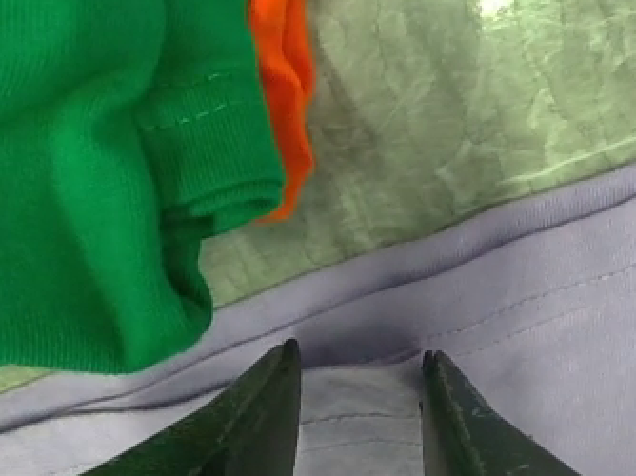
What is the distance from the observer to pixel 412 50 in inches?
5.46

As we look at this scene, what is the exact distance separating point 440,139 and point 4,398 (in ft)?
0.367

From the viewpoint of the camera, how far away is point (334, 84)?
0.142 metres

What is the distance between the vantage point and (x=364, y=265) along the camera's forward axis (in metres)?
0.153

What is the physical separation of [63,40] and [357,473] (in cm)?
11.7

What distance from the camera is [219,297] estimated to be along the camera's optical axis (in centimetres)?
15.9

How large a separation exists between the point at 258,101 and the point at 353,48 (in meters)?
0.031

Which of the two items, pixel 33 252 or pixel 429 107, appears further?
pixel 429 107

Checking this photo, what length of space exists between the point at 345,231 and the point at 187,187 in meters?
0.049

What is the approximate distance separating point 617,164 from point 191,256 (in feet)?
0.274

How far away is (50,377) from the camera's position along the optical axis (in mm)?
169

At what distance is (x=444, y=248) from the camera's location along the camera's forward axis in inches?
5.87

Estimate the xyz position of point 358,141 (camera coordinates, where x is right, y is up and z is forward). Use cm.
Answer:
(0.8, 1.8, 14.5)

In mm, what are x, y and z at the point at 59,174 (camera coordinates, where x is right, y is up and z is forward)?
(-34, 8, 102)

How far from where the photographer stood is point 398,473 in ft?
0.552

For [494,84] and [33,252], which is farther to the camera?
[494,84]

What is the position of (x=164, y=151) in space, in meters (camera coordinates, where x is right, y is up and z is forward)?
(-0.022, 0.012, 0.111)

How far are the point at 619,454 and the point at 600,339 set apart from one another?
1.18 inches

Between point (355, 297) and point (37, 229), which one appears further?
point (355, 297)

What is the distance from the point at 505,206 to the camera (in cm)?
14.5

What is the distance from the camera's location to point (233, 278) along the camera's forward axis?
15.7cm
